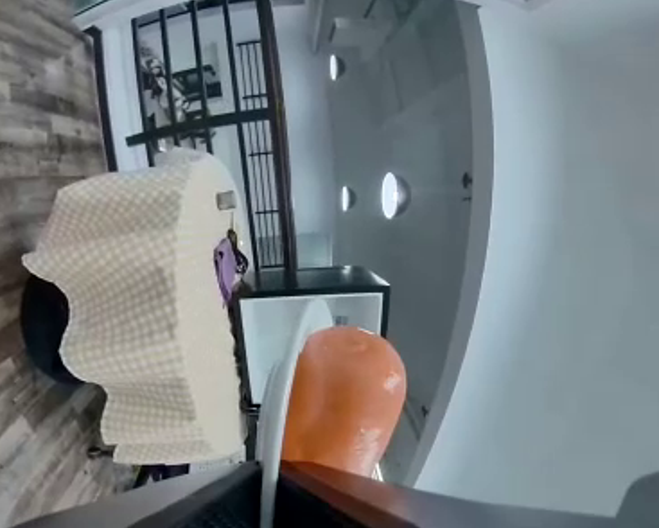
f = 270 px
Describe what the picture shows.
A sideways view of a room shows a smooth orange object by a white plate at the gripper, with a cloth-covered table, a black-framed window and ceiling lights beyond.

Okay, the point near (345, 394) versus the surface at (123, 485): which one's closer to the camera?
The point near (345, 394)

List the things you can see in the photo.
table with checkered cloth, orange object, white plate, black-framed window, ceiling lights, wood floor

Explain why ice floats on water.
Ice is less dense than liquid water because its molecules spread out as it freezes.

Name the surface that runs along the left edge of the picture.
wood-look plank floor

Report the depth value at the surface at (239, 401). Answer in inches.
28.8 in

